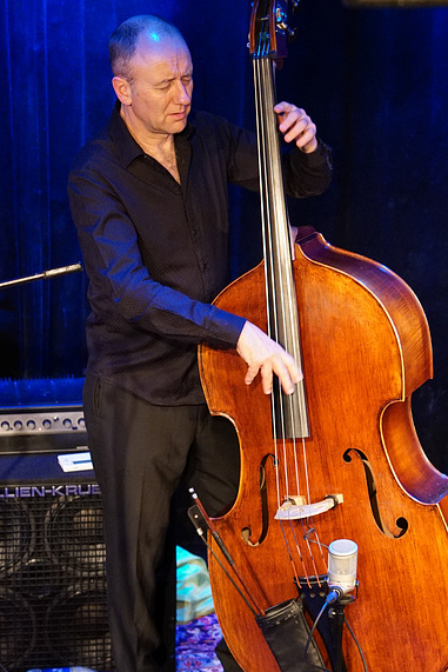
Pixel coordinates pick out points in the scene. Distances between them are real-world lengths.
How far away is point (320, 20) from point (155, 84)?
3.82 ft

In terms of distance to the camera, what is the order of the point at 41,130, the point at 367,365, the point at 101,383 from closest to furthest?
the point at 367,365, the point at 101,383, the point at 41,130

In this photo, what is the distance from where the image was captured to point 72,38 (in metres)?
3.41

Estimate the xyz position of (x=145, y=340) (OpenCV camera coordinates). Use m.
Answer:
(-0.20, 0.01, 2.62)

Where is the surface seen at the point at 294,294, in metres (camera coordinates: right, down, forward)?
(0.16, -0.09, 2.31)

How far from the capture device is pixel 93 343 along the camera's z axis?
8.89 feet

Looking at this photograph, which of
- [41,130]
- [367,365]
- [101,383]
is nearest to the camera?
[367,365]

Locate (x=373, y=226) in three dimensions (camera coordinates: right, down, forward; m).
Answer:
(0.52, -0.38, 3.62)

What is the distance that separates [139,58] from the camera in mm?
2509

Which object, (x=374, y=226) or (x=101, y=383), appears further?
(x=374, y=226)

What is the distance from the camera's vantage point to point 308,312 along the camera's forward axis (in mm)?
2321

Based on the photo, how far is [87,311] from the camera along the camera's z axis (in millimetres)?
3583

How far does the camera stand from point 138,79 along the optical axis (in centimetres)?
252

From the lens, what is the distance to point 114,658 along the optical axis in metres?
2.78

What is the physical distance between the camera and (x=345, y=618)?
2.20 m

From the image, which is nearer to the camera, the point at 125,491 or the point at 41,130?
the point at 125,491

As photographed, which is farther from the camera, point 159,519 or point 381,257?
point 381,257

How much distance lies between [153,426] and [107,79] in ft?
4.50

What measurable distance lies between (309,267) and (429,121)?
1.48m

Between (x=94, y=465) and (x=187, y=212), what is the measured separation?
2.33 feet

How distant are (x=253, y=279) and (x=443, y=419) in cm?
160

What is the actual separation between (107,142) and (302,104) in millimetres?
1091

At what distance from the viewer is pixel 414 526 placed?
2.20m
